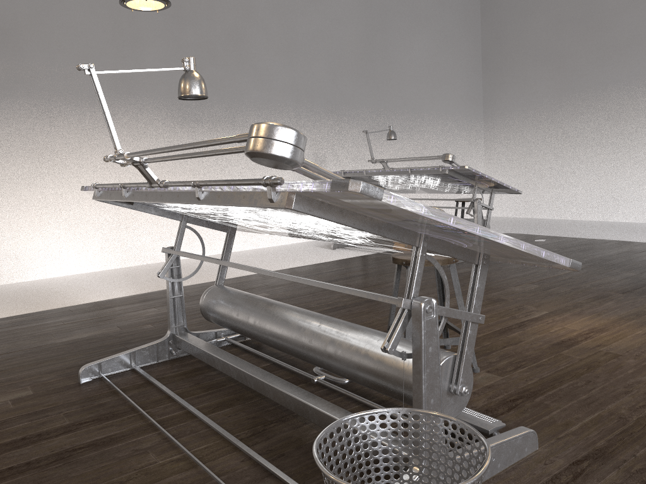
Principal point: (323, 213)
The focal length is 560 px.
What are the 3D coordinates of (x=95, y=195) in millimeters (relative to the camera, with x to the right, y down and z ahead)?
(-1012, -79, 2487)

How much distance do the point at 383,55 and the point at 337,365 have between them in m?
6.89

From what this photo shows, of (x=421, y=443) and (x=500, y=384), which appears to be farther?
(x=500, y=384)

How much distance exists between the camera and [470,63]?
30.8 ft

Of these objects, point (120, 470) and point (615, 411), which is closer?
point (120, 470)

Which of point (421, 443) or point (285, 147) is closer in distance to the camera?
point (285, 147)

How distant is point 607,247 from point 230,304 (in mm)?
4616

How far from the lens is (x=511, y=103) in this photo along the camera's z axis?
917 cm

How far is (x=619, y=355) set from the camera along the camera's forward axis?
2.62 metres

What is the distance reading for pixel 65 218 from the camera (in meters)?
5.63

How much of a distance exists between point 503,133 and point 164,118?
5724mm

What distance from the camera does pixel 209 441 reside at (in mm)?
1962

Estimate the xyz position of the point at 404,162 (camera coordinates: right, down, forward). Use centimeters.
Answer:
(123, -76, 851)

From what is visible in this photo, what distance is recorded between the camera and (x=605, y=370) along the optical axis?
2.44 metres

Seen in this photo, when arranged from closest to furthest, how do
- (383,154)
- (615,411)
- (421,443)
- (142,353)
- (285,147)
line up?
(285,147) < (421,443) < (615,411) < (142,353) < (383,154)

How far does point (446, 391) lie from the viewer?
1.67 m

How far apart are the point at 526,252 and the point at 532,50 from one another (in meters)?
8.28

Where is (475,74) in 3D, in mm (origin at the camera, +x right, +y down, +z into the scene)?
(2584, -2357, 9477)

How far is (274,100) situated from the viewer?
7.07 meters

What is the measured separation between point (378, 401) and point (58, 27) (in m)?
5.07

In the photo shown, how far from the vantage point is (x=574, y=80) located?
8309 millimetres

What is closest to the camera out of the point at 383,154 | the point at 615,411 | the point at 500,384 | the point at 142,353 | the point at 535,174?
the point at 615,411

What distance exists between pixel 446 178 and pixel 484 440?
4.64 meters
